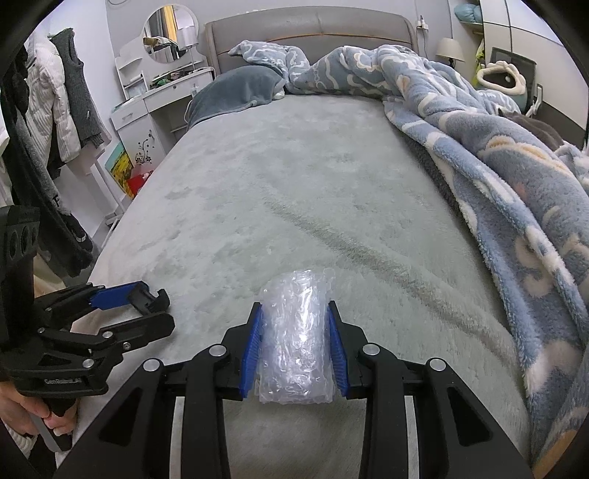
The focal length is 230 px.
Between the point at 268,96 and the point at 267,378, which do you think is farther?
the point at 268,96

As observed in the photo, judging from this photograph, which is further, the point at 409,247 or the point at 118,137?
the point at 118,137

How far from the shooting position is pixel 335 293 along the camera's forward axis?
15.0 cm

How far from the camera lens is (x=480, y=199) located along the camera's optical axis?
0.15 meters

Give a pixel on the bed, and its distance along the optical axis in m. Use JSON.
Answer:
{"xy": [295, 177], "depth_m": 0.264}

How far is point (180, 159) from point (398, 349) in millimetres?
483

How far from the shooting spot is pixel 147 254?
0.21 metres

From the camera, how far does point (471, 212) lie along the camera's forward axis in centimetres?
16.1

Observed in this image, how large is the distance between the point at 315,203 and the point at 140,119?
5.222ft

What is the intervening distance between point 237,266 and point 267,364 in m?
0.10

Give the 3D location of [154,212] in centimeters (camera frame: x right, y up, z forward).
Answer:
(-19.4, 4.9, 27.0)

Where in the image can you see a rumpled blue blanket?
[497,147]

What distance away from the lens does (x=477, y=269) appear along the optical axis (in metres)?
0.14

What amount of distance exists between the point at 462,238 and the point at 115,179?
1.65 metres

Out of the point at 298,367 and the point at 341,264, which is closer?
the point at 298,367

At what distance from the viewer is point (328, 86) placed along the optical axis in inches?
25.51

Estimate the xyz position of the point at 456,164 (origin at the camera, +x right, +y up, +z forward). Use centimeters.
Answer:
(17.4, 9.0, 18.4)

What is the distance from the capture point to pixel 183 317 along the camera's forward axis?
5.96 inches

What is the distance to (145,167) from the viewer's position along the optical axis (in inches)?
52.39
